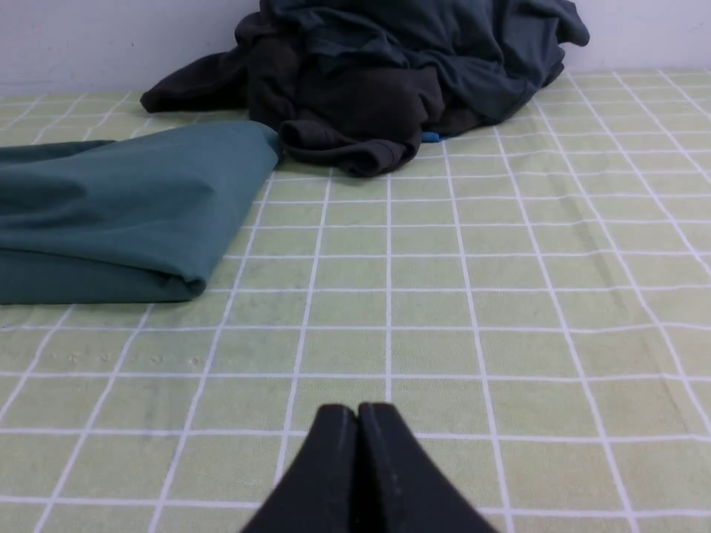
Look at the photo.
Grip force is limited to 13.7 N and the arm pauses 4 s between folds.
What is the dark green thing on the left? A folded piece of fabric
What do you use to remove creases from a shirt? An iron or a steamer
Which is the far one, the wall at (31, 38) or the spot at pixel (269, 35)? Reply in plain English. Between the wall at (31, 38) and the spot at pixel (269, 35), the more distant from the lens is the wall at (31, 38).
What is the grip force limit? The grip force is limited to 13.7 N.
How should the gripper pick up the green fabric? Pinch a folded edge and lift gently
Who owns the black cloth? Can't tell from the photo
